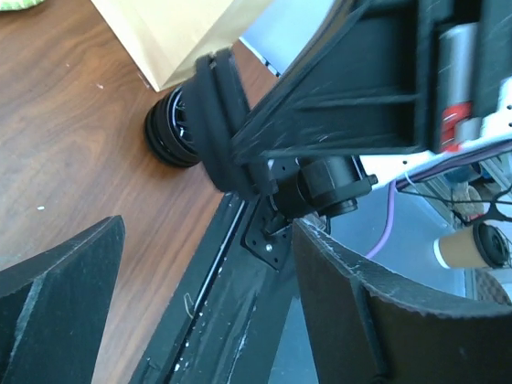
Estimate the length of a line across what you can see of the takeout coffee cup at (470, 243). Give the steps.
Actual span ~ 7.9 cm
Edges: (470, 226), (471, 267)
Span in pixels = sqrt((471 - 470)**2 + (267 - 226)**2) = 41 px
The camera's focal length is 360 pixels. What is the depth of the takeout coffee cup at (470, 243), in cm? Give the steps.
Distance = focal length * actual span / span in pixels = 360 * 7.9 / 41 = 69.4 cm
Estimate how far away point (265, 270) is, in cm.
46.4
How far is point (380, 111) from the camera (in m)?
0.153
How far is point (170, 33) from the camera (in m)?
0.420
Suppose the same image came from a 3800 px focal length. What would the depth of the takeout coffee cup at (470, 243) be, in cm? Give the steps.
Distance = focal length * actual span / span in pixels = 3800 * 7.9 / 41 = 732.2 cm
